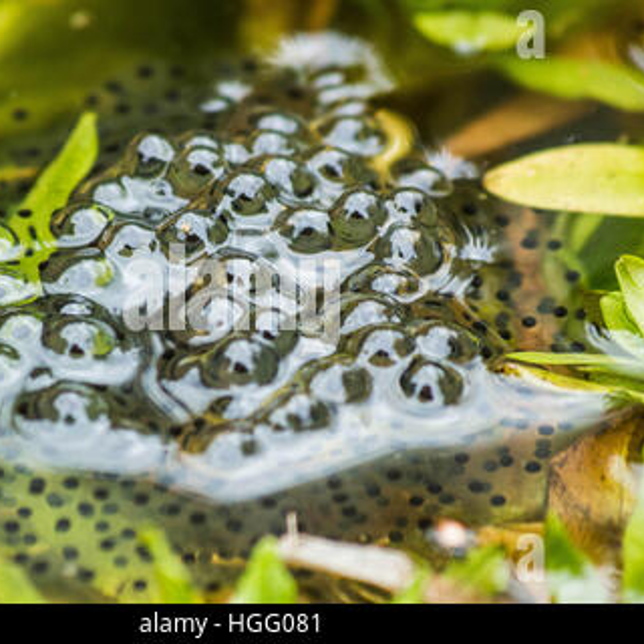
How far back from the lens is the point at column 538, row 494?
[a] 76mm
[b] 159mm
[b] 159mm
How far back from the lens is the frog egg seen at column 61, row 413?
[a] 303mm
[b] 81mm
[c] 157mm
[c] 157mm
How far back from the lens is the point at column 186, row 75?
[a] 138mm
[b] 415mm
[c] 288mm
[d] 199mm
[d] 199mm
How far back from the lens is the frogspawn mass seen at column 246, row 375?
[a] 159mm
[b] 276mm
[a] 159mm
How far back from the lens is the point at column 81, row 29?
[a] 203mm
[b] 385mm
[a] 203mm
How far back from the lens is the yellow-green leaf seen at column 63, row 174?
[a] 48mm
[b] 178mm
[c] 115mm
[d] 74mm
[b] 178mm
